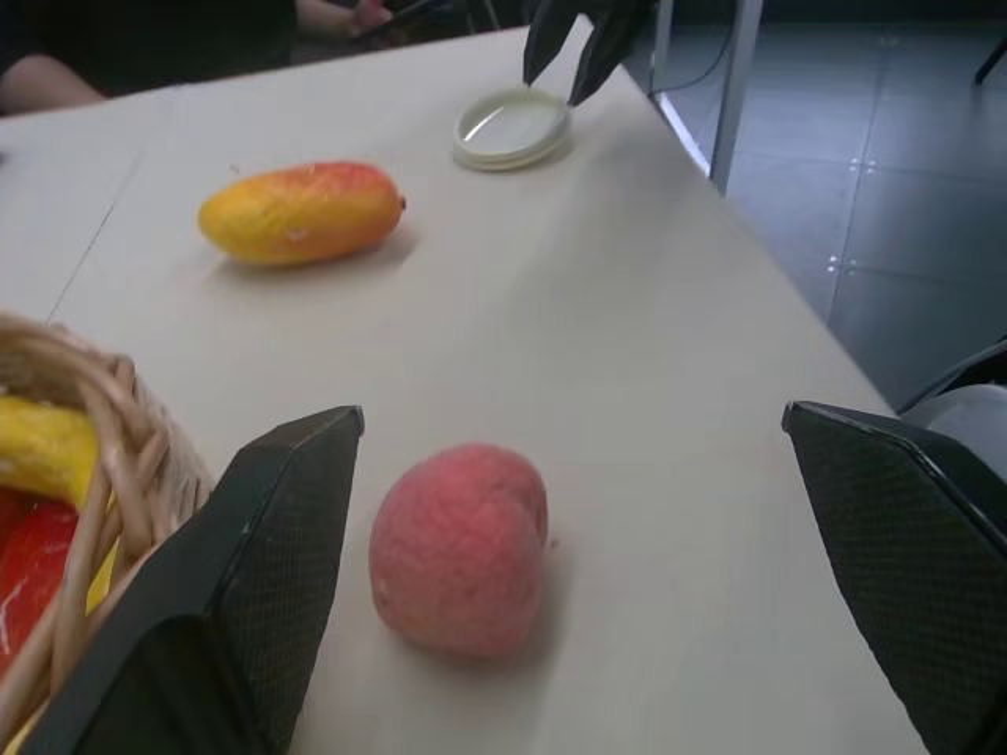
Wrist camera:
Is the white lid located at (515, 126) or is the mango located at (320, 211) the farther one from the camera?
The white lid, it's more distant.
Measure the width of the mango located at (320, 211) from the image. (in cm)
5.0 cm wide.
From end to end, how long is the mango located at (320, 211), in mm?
Approximately 108 mm.
